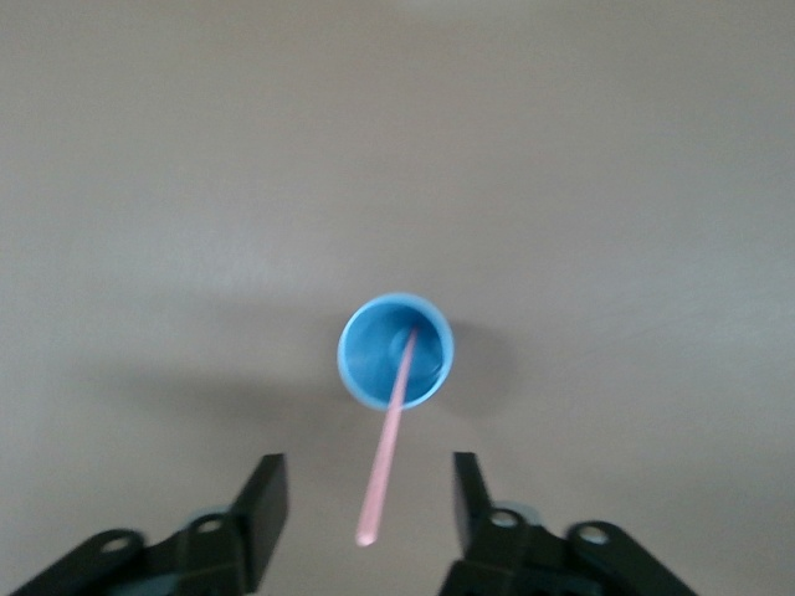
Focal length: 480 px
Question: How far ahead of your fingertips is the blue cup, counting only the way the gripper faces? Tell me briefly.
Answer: 0.238 m.

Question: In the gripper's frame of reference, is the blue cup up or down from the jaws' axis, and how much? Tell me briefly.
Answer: Should be 0.006 m up.

